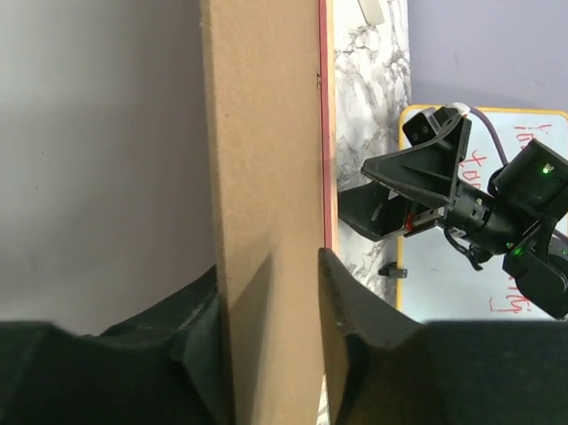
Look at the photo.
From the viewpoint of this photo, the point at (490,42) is 63.8 centimeters away.
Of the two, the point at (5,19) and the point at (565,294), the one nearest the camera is the point at (5,19).
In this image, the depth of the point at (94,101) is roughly 20.2 centimeters.
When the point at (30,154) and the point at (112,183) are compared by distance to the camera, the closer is the point at (30,154).
